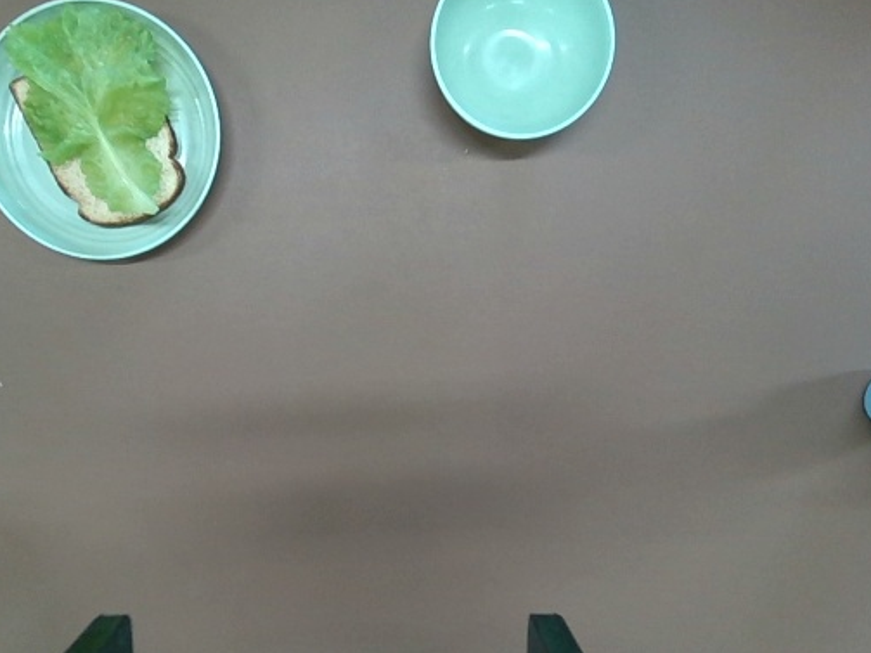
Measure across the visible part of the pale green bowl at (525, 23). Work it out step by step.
Physical size ≈ 13.4 cm
Edges: (430, 46), (613, 46)
Size in the image = 613 - 430 = 183 px
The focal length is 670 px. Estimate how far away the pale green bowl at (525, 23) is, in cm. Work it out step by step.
Distance = focal length × physical size / size in the image = 670 × 13.4 / 183 = 49.1 cm
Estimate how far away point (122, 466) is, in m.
0.597
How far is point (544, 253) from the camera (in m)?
0.563
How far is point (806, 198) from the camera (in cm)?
55.3
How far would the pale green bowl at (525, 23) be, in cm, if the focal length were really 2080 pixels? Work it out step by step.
Distance = focal length × physical size / size in the image = 2080 × 13.4 / 183 = 152.3 cm
